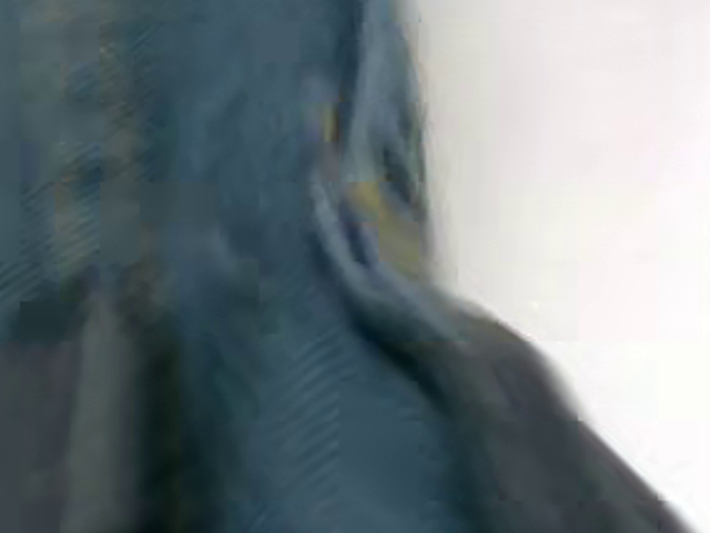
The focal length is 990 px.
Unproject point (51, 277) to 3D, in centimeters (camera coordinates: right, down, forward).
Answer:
(-3.0, 0.1, 9.4)

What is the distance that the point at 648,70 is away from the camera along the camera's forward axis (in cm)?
13.9

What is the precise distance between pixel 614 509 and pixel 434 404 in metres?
0.013

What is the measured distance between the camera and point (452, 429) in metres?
0.069

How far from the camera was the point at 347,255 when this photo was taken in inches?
3.22

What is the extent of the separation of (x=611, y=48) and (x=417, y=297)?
7.6 centimetres

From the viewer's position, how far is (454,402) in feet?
0.228

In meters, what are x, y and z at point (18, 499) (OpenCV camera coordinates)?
(-0.021, 0.014, 0.058)

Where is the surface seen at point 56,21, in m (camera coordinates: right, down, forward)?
(-0.037, -0.031, 0.118)

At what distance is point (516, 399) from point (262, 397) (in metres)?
0.020

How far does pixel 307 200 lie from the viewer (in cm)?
8.9

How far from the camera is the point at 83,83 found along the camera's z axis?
0.113m

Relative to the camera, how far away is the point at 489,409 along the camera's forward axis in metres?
0.069

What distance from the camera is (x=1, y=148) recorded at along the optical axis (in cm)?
10.8

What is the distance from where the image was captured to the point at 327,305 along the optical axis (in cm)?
8.0

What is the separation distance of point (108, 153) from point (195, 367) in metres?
0.035
